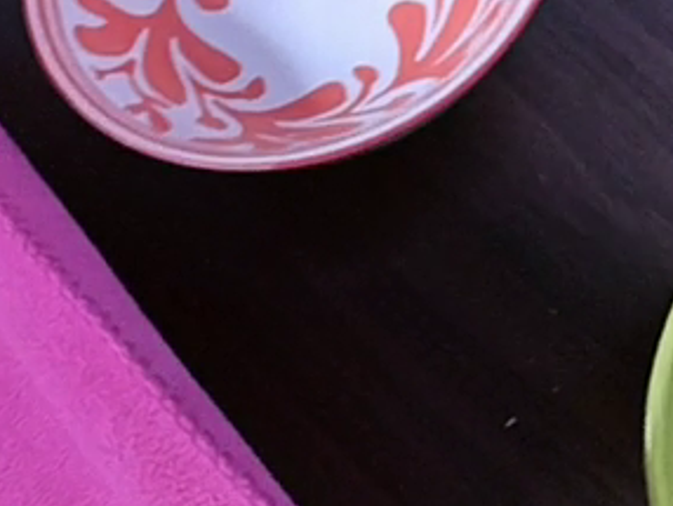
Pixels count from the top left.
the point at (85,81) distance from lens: 0.16 m.
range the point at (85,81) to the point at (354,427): 0.10 m.
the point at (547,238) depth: 0.19 m.
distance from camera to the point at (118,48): 0.17 m.
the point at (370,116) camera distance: 0.16 m.
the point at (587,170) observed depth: 0.19 m.
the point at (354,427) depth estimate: 0.19 m.
